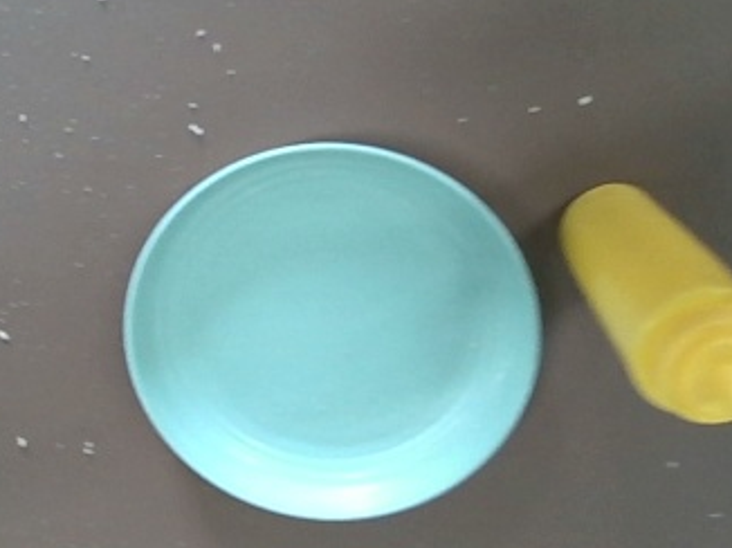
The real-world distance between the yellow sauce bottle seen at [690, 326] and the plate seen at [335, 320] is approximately 194 millimetres.
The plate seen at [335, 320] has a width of 199 millimetres.
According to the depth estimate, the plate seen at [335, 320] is 436 millimetres from the camera.
